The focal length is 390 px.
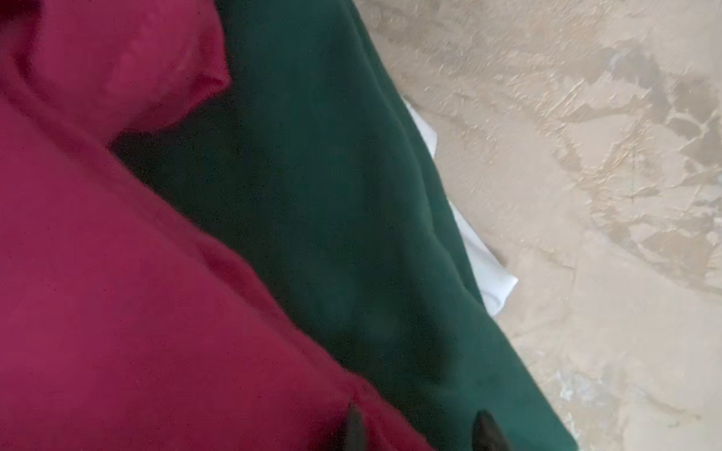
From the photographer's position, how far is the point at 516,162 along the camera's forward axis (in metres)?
0.172

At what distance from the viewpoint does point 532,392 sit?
0.108 metres

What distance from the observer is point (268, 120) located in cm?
9.7

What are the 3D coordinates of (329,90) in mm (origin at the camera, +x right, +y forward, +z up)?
(-7, 96, 31)

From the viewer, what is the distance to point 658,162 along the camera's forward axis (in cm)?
17.9

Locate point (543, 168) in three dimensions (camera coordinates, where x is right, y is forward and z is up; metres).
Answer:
(0.086, 0.173, 0.025)

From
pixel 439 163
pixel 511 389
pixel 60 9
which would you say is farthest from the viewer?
pixel 439 163

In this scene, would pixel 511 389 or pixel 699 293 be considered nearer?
pixel 511 389

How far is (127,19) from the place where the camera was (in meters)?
0.076

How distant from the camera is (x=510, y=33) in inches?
6.82

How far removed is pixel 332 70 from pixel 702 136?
20.7cm

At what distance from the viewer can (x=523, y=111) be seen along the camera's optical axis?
17.3 cm

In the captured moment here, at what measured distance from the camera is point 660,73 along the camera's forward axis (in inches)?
7.10

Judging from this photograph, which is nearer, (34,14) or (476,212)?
(34,14)

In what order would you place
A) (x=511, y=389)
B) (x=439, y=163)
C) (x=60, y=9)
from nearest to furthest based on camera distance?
1. (x=60, y=9)
2. (x=511, y=389)
3. (x=439, y=163)

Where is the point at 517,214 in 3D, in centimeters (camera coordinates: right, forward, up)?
(7.2, 17.2, 0.5)

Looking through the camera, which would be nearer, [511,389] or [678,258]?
[511,389]

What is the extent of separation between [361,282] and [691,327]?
0.614 feet

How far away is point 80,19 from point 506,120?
0.498ft

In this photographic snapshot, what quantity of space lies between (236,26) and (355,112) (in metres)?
0.032

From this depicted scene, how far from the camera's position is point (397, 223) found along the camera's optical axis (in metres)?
0.102

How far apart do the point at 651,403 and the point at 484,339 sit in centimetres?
14.1
